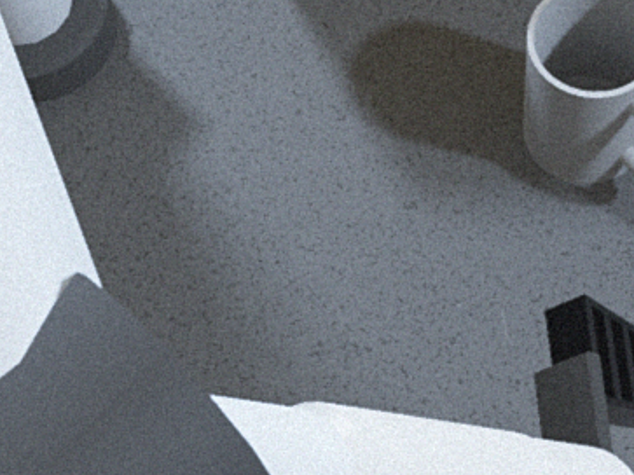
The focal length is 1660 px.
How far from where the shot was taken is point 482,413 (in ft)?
2.72

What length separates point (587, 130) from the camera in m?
0.82

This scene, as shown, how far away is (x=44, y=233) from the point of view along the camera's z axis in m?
0.38

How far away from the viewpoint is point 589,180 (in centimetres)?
87.1

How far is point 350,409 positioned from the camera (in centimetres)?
42.9

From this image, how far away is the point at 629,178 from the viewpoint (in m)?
0.87

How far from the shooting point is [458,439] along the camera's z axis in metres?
0.44
